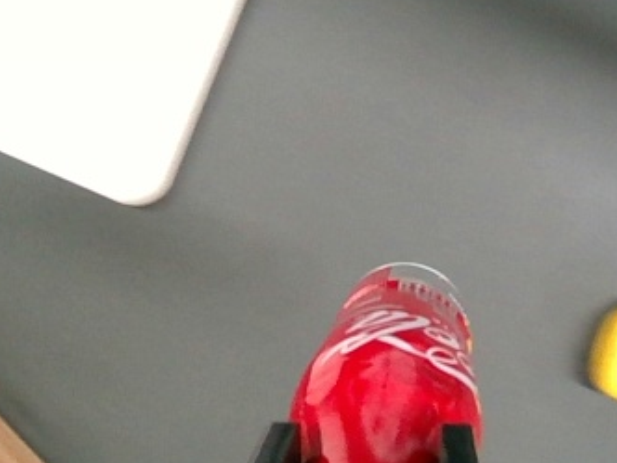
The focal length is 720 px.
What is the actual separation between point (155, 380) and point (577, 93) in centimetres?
44.7

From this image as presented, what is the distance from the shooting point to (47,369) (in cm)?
66.9

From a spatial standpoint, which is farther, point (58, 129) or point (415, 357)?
point (58, 129)

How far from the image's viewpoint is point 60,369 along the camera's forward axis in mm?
668

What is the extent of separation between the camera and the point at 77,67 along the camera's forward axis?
24.39 inches

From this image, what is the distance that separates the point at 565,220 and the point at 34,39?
0.472 metres

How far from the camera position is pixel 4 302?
66.2 centimetres

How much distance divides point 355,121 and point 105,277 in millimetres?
257

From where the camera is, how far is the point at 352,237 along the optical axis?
24.53 inches

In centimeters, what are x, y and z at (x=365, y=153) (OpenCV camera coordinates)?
(5.0, -6.7, 61.0)

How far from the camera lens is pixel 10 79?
2.055 feet

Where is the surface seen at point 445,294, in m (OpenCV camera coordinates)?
(0.043, 0.020, 0.223)

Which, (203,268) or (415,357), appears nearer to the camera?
(415,357)

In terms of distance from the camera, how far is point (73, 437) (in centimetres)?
67.9

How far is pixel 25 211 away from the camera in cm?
64.6

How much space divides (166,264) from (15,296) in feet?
0.442

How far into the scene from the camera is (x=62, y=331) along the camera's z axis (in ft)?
2.173

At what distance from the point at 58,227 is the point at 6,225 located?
0.044 meters

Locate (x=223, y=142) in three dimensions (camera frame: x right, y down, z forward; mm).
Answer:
(-69, -76, 620)

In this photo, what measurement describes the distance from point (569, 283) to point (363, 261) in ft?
0.603

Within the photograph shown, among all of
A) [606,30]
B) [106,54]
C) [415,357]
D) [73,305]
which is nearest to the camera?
[415,357]

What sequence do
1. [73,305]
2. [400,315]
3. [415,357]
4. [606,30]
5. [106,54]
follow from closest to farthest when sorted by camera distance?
[415,357] < [400,315] < [606,30] < [106,54] < [73,305]

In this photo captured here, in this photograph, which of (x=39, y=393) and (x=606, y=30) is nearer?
(x=606, y=30)
